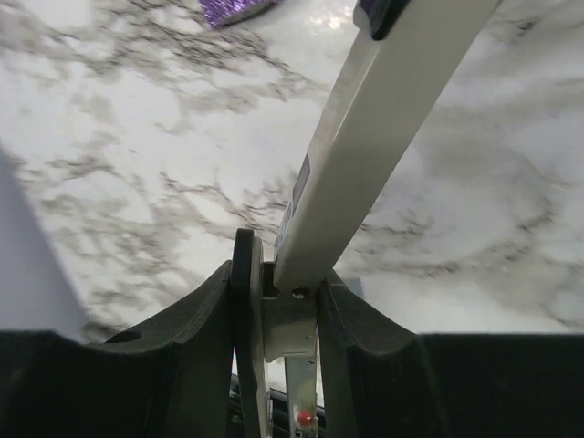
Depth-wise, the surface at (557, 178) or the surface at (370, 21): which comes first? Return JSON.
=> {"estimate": "surface at (370, 21)"}
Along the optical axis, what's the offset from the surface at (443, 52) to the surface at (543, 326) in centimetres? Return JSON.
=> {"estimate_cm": 11.2}
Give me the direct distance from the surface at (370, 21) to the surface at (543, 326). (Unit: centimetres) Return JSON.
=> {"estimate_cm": 18.9}
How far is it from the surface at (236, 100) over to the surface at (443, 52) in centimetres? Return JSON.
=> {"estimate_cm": 15.7}
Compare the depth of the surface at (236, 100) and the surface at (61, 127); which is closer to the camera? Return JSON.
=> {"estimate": "surface at (236, 100)"}
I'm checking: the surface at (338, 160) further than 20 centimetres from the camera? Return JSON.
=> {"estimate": false}
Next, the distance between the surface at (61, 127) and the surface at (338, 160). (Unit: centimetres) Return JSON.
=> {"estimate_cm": 31.6}
